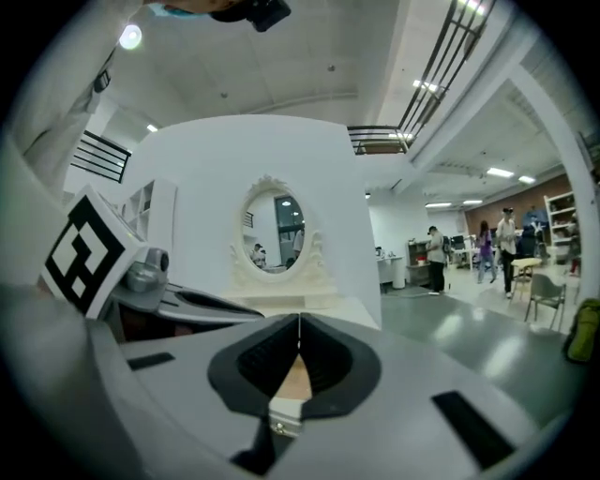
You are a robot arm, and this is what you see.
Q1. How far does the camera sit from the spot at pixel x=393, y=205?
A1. It's 3410 mm away.

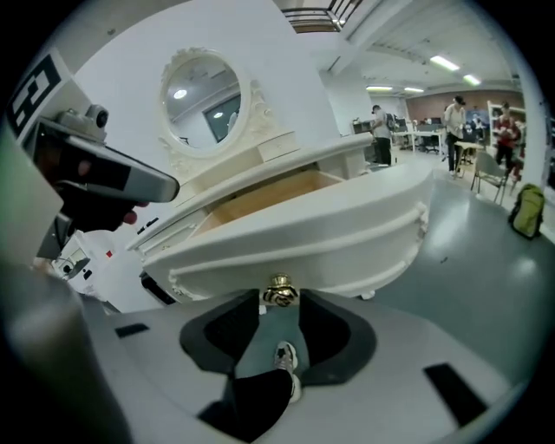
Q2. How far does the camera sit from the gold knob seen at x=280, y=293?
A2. It's 104 mm away.

